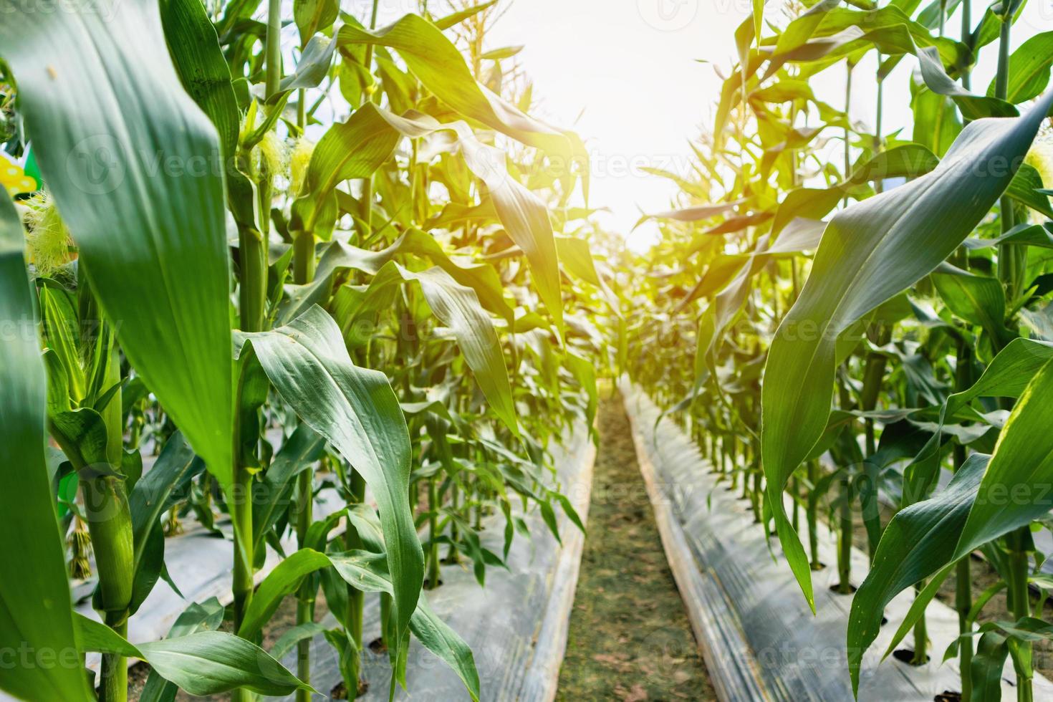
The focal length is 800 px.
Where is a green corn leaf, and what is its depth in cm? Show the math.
Pixel: (352, 430)
Endpoints: (295, 320), (418, 594)
Size in the image = √((418 - 295)² + (594 - 320)²) = 300 px
Physical size ≈ 40.0 cm
Distance = focal length · physical size / size in the image = 800 · 40.0 / 300 = 106.7 cm
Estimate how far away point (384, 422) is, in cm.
107.7
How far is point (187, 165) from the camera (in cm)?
74.9
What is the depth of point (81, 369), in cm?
117.7
